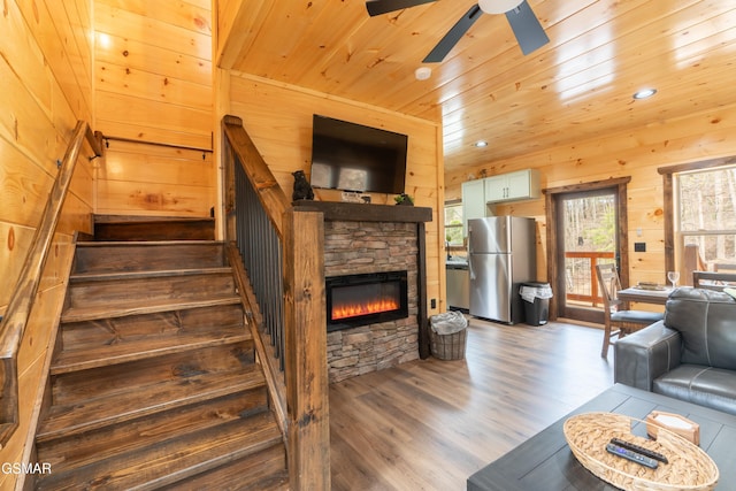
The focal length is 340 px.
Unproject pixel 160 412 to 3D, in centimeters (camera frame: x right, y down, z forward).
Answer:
(-93, 75, 152)

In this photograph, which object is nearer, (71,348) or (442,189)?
(71,348)

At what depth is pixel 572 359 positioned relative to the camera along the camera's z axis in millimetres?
3457

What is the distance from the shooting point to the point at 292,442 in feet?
4.59

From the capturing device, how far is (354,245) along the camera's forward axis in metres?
3.14

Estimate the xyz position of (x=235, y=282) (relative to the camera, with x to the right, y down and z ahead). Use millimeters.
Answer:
(-890, 247, 2268)

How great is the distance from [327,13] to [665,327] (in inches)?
118

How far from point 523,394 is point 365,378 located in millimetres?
1327

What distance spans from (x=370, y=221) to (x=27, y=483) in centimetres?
254

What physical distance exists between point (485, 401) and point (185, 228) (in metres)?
2.89

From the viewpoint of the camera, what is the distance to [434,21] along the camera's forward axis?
212 centimetres

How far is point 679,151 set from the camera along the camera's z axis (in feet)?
13.0

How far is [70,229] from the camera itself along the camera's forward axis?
2.07 metres

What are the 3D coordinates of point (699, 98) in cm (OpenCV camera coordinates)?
(334, -148, 341)

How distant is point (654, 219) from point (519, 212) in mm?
1787

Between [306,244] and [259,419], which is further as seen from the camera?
[259,419]

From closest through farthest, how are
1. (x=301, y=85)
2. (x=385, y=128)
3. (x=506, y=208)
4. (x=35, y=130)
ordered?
(x=35, y=130) → (x=301, y=85) → (x=385, y=128) → (x=506, y=208)

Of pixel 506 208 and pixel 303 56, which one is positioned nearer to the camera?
pixel 303 56

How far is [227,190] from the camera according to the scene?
2.61m

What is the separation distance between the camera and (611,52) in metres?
2.50

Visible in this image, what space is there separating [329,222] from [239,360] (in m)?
1.43

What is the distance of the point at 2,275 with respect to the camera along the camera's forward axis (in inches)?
39.8

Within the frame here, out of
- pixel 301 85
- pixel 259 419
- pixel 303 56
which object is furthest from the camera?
pixel 301 85
